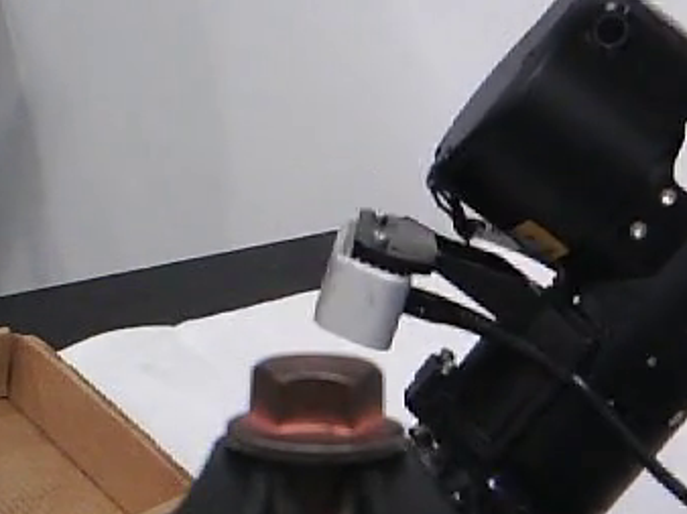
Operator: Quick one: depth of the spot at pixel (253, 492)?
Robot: 10 cm.
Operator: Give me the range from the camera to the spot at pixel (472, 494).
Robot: Around 29 cm.
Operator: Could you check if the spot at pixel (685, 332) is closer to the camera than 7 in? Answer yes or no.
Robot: no
